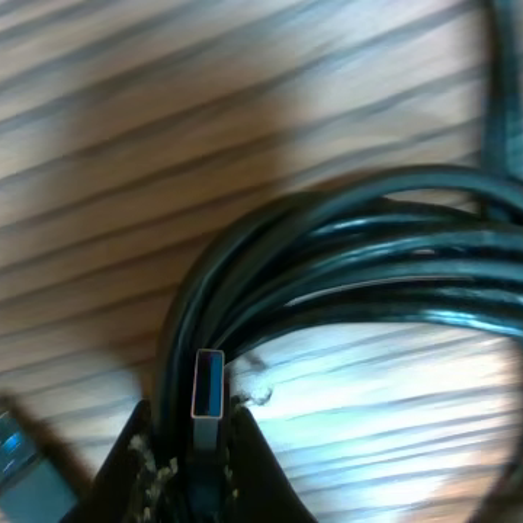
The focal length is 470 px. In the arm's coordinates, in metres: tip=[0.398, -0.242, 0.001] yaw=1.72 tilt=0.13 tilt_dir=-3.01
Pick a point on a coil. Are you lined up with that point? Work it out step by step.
Coil: at (391, 269)
Where the gripper would land: (199, 429)
Offset right in the picture ≈ 0.033 m
Offset up in the picture ≈ 0.034 m
Picture right, in the arm's axes = (cos(yaw), sin(yaw)) = (cos(1.72), sin(1.72)) = (-0.149, 0.989)
Picture up, in the arm's axes = (-sin(yaw), cos(yaw)) = (-0.989, -0.149)
Move = offset right × picture right + offset up × picture up = 0.033 × (-0.149, 0.989) + 0.034 × (-0.989, -0.149) = (-0.039, 0.028) m
Goal = tip + move = (0.398, -0.242) + (-0.039, 0.028) = (0.359, -0.214) m
Length of the move = √((-0.039)² + 0.028²) = 0.048 m
Lined up (within 0.02 m)? 0.048 ≥ 0.02, so no
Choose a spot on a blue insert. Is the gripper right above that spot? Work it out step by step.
Blue insert: at (209, 391)
Where the gripper would land: (199, 429)
Offset right in the picture ≈ 0.002 m
Offset up in the picture ≈ 0.018 m
Picture right, in the arm's axes = (cos(yaw), sin(yaw)) = (cos(1.72), sin(1.72)) = (-0.149, 0.989)
Picture up, in the arm's axes = (-sin(yaw), cos(yaw)) = (-0.989, -0.149)
Move = offset right × picture right + offset up × picture up = 0.002 × (-0.149, 0.989) + 0.018 × (-0.989, -0.149) = (-0.018, -0.001) m
Goal = tip + move = (0.398, -0.242) + (-0.018, -0.001) = (0.380, -0.243) m
Length of the move = √((-0.018)² + (-0.001)²) = 0.018 m
Lined up (within 0.02 m)? 0.018 < 0.02, so yes
